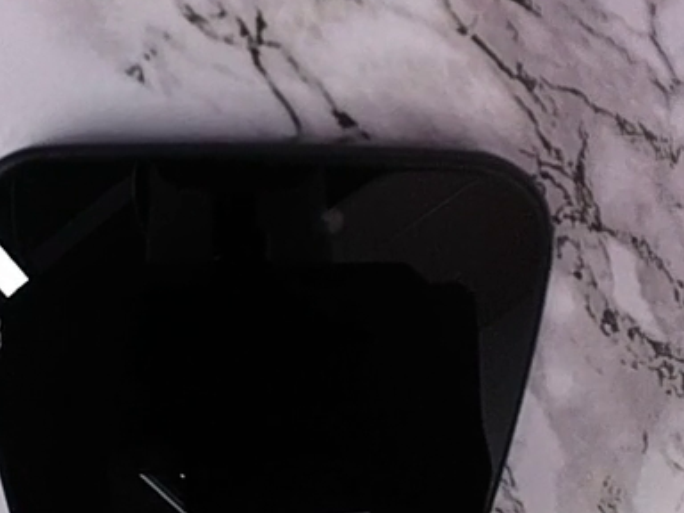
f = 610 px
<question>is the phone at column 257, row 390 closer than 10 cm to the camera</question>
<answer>Yes</answer>
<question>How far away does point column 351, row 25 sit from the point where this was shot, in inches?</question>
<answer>About 2.8 in</answer>
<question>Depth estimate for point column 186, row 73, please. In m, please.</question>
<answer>About 0.069 m</answer>
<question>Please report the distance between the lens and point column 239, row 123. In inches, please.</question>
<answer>About 2.8 in</answer>
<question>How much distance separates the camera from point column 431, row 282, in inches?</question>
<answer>About 3.2 in</answer>
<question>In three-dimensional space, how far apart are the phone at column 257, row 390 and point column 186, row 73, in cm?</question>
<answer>About 4.2 cm</answer>
